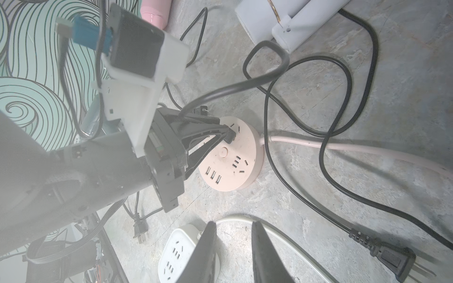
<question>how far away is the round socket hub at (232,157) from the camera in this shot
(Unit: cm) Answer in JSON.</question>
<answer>{"result_cm": 23.5}</answer>
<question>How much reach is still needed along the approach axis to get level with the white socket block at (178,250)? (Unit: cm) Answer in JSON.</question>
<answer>{"result_cm": 9.3}</answer>
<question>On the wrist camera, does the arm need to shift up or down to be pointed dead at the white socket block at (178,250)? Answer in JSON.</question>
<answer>{"result": "down"}</answer>
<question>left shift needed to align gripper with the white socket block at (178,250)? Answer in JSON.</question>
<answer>{"result": true}</answer>
